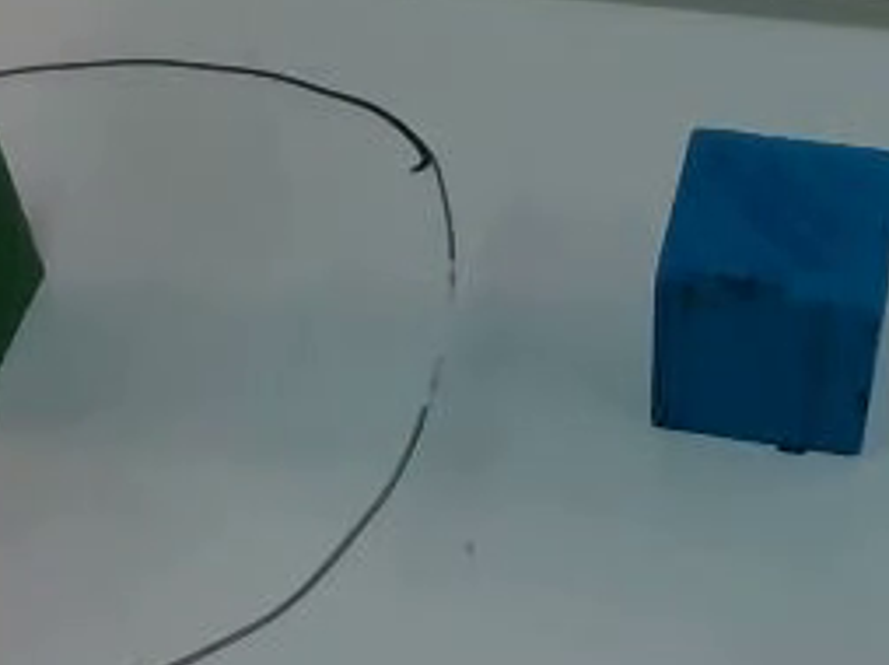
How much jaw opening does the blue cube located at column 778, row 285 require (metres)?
0.049

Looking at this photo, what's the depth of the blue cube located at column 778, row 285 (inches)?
17.9

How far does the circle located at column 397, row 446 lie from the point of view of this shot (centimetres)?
49.4

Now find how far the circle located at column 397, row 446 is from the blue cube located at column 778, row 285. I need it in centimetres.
10.1

